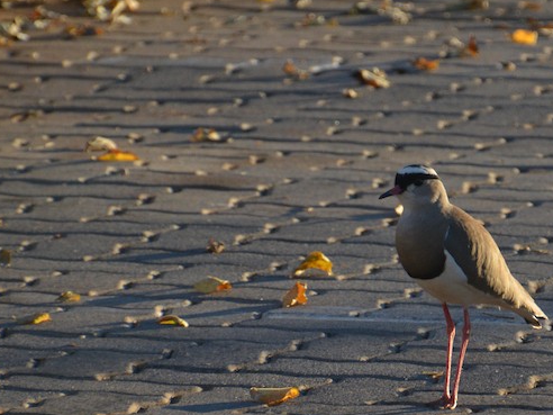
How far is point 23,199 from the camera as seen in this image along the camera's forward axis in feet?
60.8

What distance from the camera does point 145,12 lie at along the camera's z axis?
25280mm

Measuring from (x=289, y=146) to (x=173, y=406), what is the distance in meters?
6.38

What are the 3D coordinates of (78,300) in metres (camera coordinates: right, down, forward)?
(-0.87, 0.41, 16.06)

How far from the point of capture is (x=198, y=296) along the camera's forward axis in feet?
53.3

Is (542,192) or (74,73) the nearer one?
(542,192)

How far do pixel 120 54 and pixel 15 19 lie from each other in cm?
161

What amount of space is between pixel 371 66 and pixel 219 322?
7482mm

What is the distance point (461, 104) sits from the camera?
71.0 feet

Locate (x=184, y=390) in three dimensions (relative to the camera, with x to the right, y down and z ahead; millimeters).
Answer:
(-357, 714, 14278)

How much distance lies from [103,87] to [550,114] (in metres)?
2.80

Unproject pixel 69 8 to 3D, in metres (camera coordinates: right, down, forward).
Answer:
(-1.44, -1.38, 25.48)

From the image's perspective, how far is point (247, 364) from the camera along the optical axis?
14.8 meters

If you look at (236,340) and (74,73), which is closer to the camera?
(236,340)

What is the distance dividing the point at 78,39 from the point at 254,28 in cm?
122

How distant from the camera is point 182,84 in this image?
22.3m

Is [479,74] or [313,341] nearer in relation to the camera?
[313,341]

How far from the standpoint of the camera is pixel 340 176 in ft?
63.3

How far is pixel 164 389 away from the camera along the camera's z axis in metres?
14.3

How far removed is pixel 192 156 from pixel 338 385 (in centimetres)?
564

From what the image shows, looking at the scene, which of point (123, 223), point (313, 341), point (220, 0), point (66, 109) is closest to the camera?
point (313, 341)

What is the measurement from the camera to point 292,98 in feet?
71.6

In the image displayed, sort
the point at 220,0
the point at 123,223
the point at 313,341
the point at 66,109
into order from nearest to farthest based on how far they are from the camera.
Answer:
the point at 313,341
the point at 123,223
the point at 66,109
the point at 220,0
